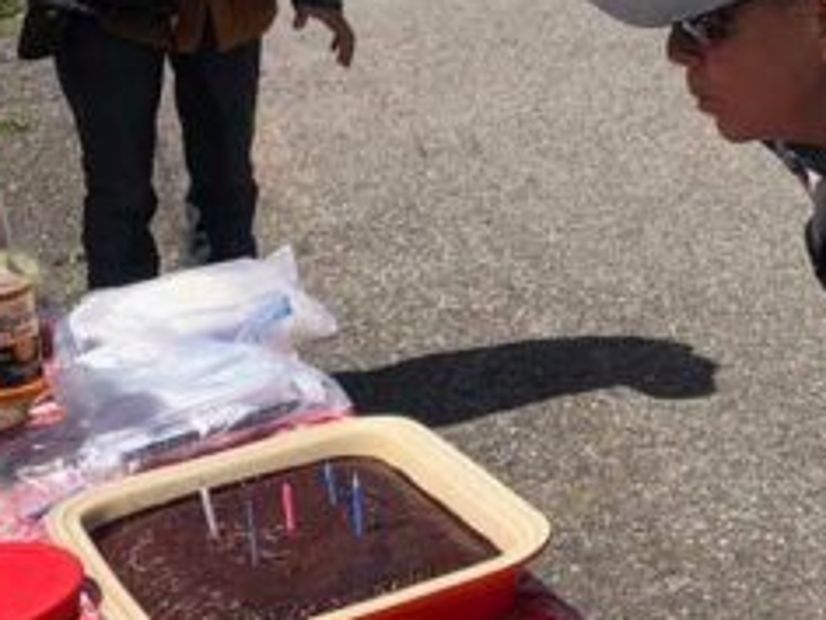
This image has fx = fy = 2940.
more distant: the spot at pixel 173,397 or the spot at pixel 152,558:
the spot at pixel 173,397
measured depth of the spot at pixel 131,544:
2.36 meters
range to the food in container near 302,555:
2.32 meters
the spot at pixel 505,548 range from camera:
2.32 meters
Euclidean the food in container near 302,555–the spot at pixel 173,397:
0.43 meters
